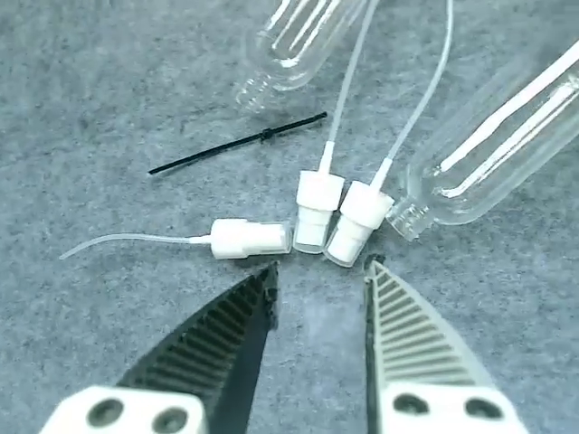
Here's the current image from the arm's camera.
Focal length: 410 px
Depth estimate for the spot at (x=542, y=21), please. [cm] ~18.6 cm.
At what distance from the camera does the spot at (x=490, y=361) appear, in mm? ~209 mm.
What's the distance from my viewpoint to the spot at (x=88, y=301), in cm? ~27.0 cm.
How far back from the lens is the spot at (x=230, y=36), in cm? ~22.4 cm.
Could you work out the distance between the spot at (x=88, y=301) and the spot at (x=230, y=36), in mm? ~190 mm.
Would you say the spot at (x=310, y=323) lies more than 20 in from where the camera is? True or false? False.
